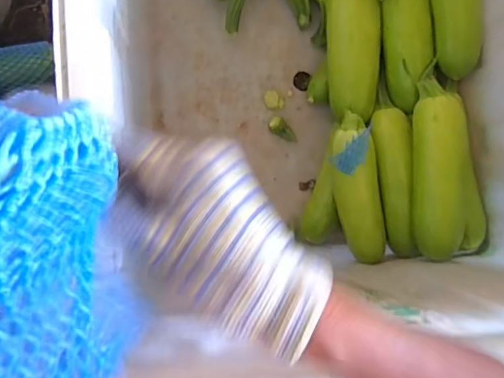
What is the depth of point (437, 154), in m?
0.528
